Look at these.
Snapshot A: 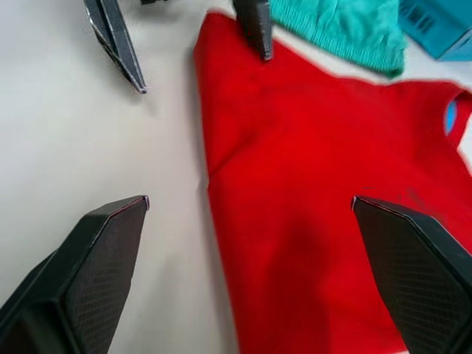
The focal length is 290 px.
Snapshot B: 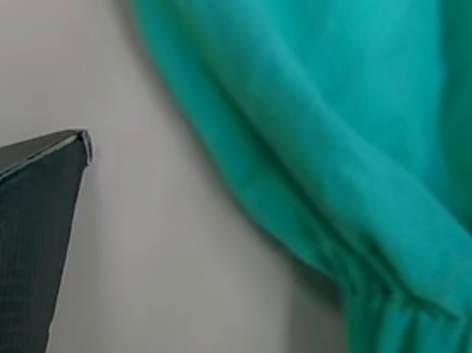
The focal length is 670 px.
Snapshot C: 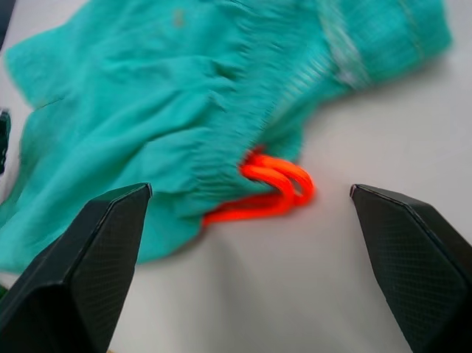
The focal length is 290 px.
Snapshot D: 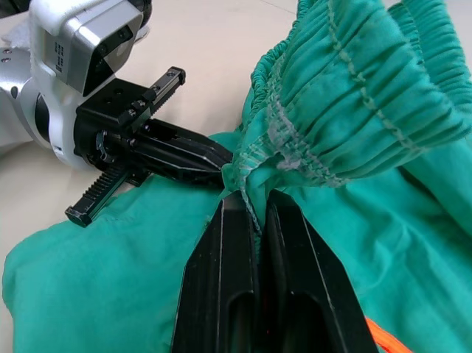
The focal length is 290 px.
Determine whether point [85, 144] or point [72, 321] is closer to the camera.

Point [72, 321] sits closer.

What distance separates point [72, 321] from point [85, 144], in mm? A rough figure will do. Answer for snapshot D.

Around 94 mm, point to point.

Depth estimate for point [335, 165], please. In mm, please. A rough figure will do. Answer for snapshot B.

That's 94 mm.

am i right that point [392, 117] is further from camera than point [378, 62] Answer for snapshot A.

No.

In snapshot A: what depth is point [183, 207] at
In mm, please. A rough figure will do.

144 mm.

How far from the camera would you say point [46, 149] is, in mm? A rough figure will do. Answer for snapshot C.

Somewhere near 219 mm.

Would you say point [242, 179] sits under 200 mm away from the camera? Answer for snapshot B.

Yes.

